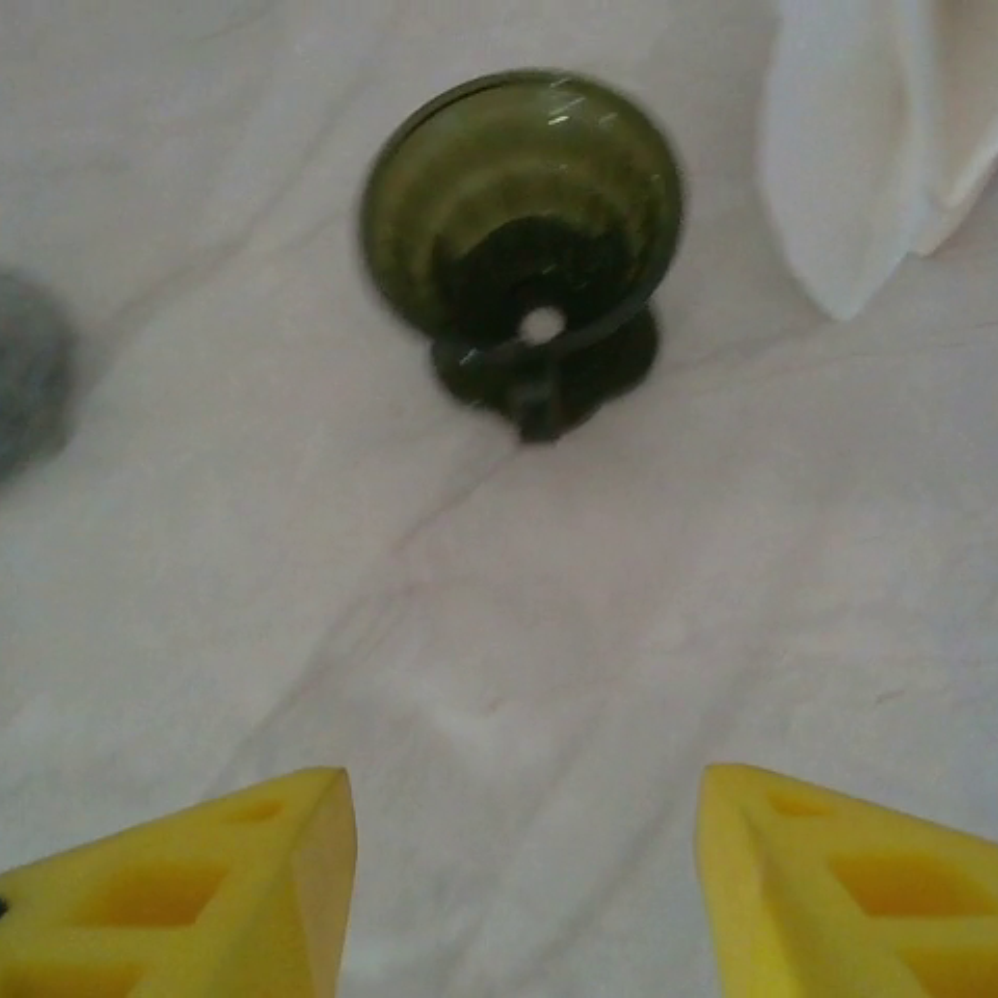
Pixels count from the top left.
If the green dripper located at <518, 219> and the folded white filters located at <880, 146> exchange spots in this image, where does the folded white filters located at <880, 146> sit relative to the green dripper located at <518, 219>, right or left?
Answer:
left
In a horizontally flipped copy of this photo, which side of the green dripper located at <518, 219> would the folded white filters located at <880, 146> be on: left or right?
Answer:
left
